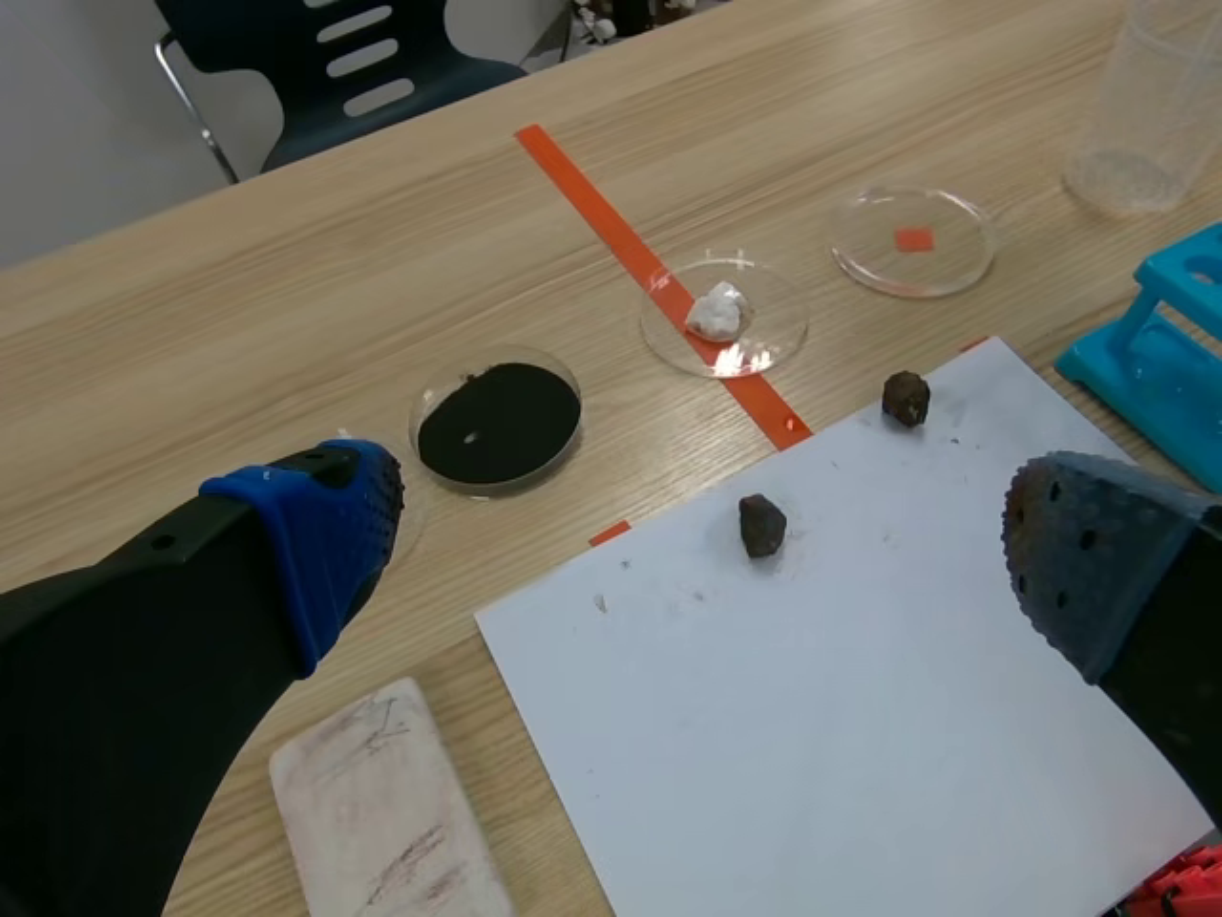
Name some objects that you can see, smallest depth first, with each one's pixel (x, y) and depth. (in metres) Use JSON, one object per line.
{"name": "white paper sheet", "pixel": [812, 682], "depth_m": 0.302}
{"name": "dark brown rock", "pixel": [762, 524], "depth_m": 0.323}
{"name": "dark brown rock", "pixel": [905, 396], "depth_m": 0.356}
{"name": "clear petri dish", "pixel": [415, 514], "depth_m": 0.359}
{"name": "black powder", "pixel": [505, 423], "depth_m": 0.383}
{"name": "orange tape strip", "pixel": [755, 394], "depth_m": 0.384}
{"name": "clear plastic cup", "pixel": [1154, 127], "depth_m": 0.391}
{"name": "clear petri dish", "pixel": [776, 312], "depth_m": 0.414}
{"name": "red plastic object", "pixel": [913, 239], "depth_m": 0.436}
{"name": "clear petri dish", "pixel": [894, 241], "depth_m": 0.438}
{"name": "black chair", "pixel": [296, 46], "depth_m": 0.962}

